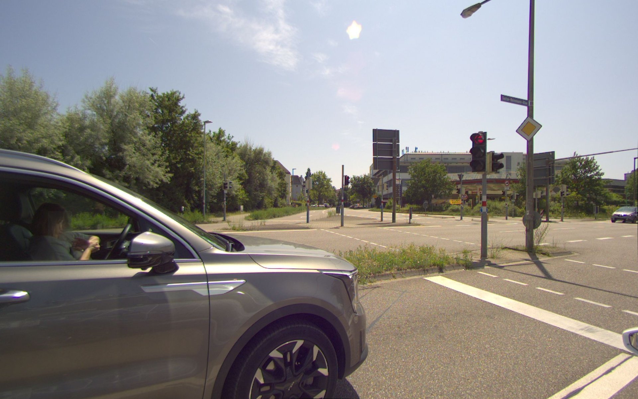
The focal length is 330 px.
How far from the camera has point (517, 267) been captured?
761 cm

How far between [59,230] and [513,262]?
29.9ft

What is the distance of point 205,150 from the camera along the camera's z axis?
27.7m

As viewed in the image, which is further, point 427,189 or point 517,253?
point 427,189

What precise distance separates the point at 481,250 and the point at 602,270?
2.69m

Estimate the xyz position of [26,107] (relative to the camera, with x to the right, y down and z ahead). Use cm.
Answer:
(-1551, -476, 1721)

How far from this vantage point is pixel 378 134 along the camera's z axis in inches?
966

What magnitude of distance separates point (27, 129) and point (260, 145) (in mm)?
28316

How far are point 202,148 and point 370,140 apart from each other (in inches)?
641

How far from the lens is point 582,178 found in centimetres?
5557

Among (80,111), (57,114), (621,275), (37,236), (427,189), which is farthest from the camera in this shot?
(427,189)

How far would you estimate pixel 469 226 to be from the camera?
1922 cm

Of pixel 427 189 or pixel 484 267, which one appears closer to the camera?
pixel 484 267

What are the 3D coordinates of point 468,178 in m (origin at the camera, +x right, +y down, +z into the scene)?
(26.34, -3.97, 58.51)

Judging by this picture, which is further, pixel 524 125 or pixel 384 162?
pixel 384 162

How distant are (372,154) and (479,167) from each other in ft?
49.7

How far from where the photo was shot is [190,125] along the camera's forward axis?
27.2m

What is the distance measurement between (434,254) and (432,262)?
445 millimetres

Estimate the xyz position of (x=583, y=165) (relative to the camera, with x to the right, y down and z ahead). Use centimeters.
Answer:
(4097, -554, 5119)

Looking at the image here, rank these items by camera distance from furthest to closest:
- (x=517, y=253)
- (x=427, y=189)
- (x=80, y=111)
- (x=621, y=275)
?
1. (x=427, y=189)
2. (x=80, y=111)
3. (x=517, y=253)
4. (x=621, y=275)

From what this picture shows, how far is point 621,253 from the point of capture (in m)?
10.0

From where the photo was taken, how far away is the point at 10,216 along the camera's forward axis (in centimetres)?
233

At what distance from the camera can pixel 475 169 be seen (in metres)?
9.52
